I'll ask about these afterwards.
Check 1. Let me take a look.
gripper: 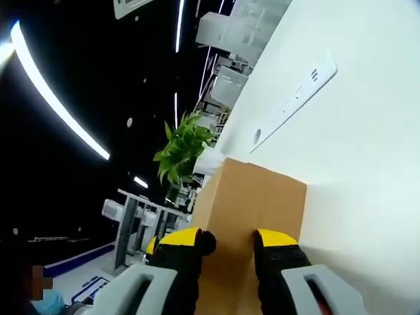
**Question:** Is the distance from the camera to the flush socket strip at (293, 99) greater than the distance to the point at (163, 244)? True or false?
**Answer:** true

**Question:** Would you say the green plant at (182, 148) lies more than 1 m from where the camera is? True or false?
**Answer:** false

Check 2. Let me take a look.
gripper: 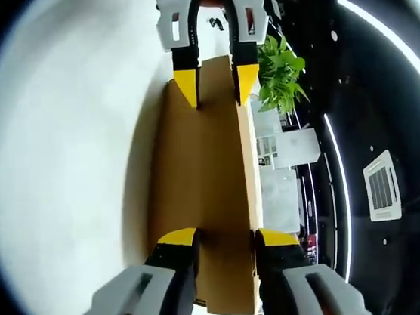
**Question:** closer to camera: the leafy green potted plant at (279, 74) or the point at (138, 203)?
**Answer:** the point at (138, 203)

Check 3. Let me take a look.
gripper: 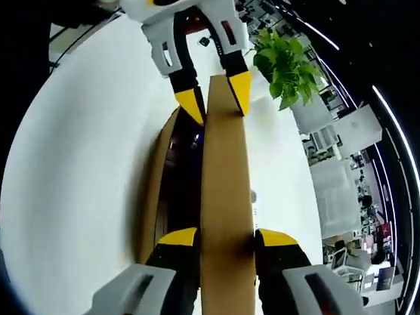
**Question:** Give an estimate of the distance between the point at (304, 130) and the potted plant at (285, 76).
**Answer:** 1.223 m

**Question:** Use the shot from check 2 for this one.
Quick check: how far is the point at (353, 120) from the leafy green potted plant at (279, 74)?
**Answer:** 3.138 m

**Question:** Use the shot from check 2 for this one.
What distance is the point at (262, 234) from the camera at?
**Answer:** 0.093 m

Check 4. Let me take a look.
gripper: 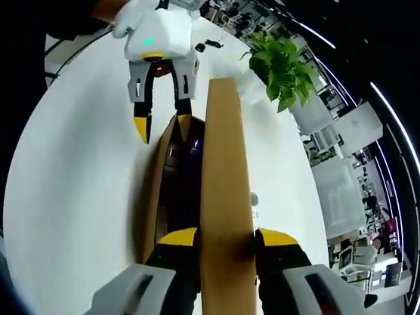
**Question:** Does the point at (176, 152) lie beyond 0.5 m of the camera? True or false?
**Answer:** false

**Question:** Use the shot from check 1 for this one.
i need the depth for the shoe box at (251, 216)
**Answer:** 0.121 m

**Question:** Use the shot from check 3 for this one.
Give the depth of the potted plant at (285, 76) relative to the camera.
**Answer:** 0.472 m

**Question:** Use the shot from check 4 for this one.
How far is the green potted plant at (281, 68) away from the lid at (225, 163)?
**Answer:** 0.527 m

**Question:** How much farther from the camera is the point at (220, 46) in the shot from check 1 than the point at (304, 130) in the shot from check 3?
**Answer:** 2.749 m

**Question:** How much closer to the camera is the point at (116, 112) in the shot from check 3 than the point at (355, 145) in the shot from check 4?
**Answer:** 2.985 m

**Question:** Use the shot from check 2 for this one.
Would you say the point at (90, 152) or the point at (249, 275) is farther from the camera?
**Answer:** the point at (90, 152)

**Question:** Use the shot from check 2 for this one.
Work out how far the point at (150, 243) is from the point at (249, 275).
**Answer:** 0.111 m

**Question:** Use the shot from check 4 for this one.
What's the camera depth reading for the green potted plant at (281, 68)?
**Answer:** 0.473 m

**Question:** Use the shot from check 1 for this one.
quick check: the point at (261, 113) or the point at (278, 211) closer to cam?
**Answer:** the point at (278, 211)

